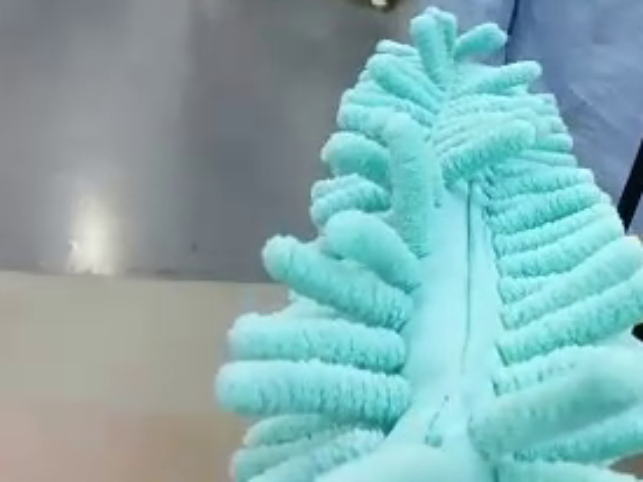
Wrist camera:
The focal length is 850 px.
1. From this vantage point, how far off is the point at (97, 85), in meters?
2.617 m
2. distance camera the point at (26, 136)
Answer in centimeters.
234.6 cm
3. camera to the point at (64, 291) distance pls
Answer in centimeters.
187.0 cm
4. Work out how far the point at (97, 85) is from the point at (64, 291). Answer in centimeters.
97.1 cm
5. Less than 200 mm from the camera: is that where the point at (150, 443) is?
no
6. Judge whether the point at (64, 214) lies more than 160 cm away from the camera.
yes
